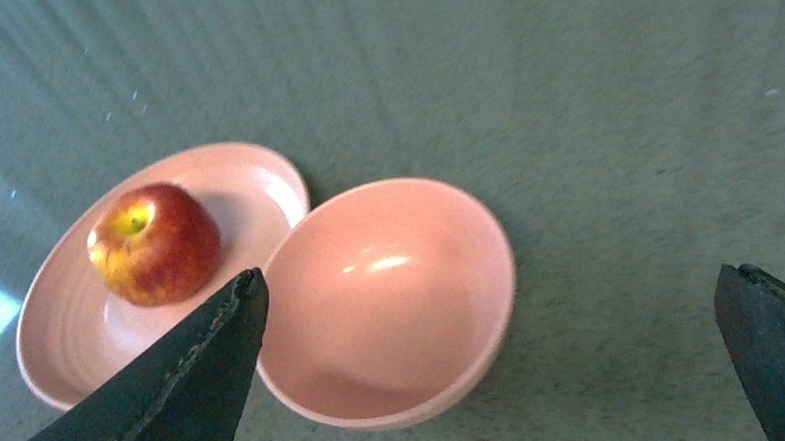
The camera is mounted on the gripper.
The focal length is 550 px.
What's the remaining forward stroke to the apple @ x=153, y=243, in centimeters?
18.3 cm
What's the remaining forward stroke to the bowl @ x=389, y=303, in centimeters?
16.0 cm
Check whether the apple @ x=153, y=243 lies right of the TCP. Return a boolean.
false
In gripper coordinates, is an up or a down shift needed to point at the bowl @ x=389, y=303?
down
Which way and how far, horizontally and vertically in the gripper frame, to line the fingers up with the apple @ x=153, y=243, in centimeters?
left: 17.4 cm, down: 14.1 cm
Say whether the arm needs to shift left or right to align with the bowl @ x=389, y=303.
left
